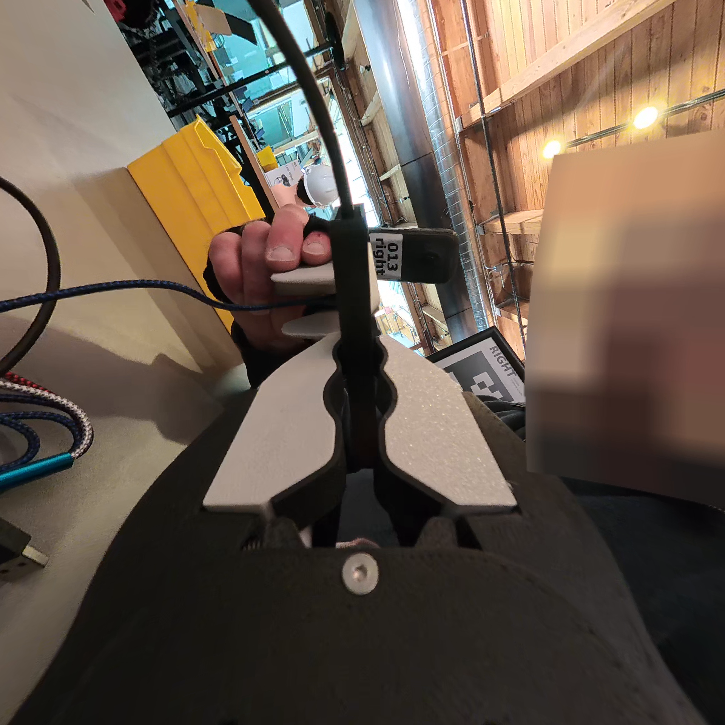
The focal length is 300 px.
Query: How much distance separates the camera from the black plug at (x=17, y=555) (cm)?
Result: 10.8 cm from the camera.
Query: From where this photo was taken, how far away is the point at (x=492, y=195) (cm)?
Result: Roughly 406.1 cm from the viewpoint.
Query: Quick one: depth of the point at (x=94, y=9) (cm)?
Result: Approximately 48.1 cm.
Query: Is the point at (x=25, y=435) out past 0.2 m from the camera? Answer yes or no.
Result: no
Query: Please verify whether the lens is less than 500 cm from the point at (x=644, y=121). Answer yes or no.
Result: yes
